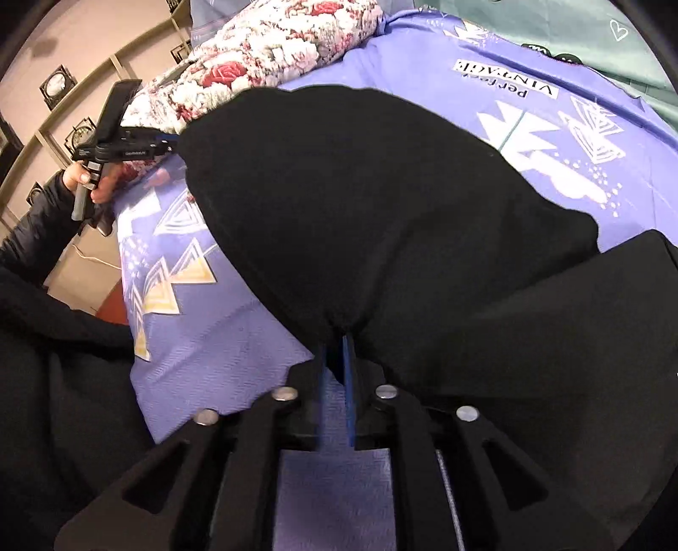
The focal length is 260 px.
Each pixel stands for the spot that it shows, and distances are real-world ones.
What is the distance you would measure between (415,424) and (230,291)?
14.9 centimetres

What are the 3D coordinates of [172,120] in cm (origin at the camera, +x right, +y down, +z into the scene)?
(-28.2, -26.9, 32.4)

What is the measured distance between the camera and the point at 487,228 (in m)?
0.137

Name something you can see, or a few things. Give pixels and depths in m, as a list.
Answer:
- pants [359, 202]: 0.162 m

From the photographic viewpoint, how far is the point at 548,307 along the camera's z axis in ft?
0.343

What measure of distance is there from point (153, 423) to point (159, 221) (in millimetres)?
223

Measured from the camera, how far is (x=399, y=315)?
0.127 meters

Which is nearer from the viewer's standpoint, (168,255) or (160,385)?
(160,385)

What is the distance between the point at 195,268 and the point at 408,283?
0.164 meters

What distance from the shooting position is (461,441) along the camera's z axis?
5.5 centimetres

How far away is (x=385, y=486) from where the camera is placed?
0.092m

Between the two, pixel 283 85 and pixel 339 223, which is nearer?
pixel 339 223

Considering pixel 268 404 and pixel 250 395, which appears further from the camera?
pixel 250 395

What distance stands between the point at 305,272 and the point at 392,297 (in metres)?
0.052

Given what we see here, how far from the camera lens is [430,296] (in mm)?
127

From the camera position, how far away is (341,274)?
0.475 feet

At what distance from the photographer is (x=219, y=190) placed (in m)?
0.198

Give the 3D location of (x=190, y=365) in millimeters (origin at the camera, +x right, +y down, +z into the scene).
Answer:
(-92, 57, 139)
